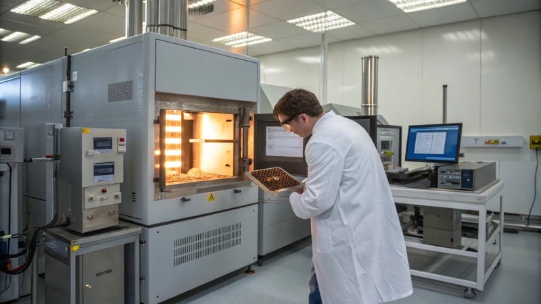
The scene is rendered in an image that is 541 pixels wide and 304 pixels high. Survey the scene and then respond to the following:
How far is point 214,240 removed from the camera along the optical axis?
2.54m

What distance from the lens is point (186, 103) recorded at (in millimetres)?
2365

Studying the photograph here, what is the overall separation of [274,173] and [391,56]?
4311 millimetres

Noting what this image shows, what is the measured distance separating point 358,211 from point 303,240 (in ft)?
8.41

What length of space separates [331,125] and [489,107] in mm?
4260

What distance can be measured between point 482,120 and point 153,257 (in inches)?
181

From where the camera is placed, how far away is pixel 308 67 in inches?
259

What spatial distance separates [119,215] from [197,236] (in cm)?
52

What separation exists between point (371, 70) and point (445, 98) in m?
1.01

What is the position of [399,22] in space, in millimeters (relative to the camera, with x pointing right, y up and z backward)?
(1843, 1853, -5043)

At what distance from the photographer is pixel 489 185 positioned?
2.82m

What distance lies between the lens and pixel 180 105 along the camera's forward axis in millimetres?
2324

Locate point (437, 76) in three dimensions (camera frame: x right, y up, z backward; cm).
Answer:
(243, 110, -513)

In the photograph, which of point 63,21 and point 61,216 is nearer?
point 61,216

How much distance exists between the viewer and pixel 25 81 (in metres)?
3.08

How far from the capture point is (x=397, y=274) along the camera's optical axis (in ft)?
4.78

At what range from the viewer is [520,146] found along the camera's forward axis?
4.48 m

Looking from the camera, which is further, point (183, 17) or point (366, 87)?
point (366, 87)

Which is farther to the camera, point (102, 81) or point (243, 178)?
point (243, 178)

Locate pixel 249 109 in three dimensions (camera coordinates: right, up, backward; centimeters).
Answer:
(-17, 34, -279)

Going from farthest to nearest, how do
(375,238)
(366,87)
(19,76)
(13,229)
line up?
1. (366,87)
2. (19,76)
3. (13,229)
4. (375,238)

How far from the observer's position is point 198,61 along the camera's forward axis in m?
2.35

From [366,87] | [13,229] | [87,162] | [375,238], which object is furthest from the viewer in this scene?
[366,87]
